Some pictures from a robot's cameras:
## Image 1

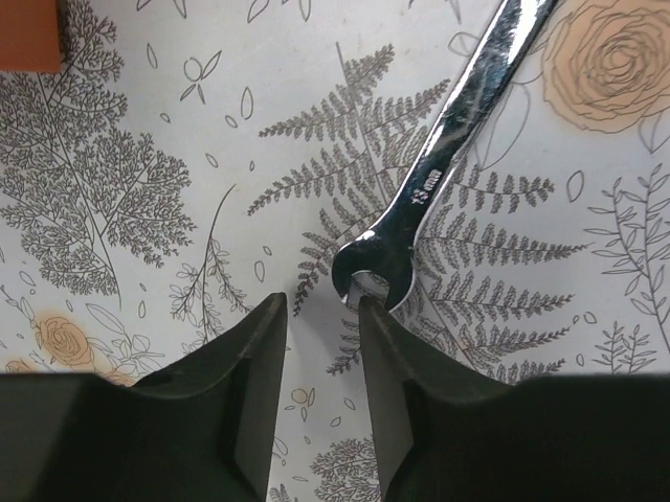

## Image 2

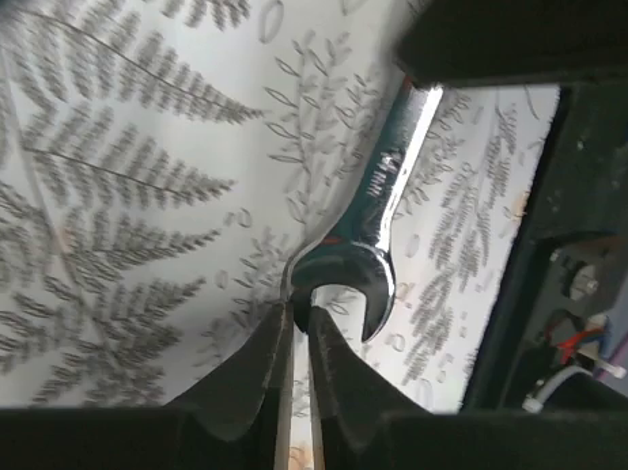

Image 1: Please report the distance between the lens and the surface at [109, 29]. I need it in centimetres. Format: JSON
{"estimate_cm": 13.4}
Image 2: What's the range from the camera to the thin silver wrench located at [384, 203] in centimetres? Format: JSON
{"estimate_cm": 15.0}
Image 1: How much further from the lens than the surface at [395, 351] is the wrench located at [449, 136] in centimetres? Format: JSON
{"estimate_cm": 3.3}
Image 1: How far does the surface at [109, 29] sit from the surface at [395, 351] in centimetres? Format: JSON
{"estimate_cm": 13.6}
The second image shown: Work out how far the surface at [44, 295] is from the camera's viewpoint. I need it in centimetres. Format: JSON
{"estimate_cm": 10.9}
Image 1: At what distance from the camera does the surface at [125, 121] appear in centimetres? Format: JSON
{"estimate_cm": 14.4}
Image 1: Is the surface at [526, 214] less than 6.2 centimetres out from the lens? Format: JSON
{"estimate": false}
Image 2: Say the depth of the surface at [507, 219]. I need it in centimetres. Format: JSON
{"estimate_cm": 20.9}
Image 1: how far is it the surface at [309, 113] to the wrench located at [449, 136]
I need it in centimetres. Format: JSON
{"estimate_cm": 4.4}
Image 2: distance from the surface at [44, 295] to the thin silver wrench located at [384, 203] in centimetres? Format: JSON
{"estimate_cm": 8.8}
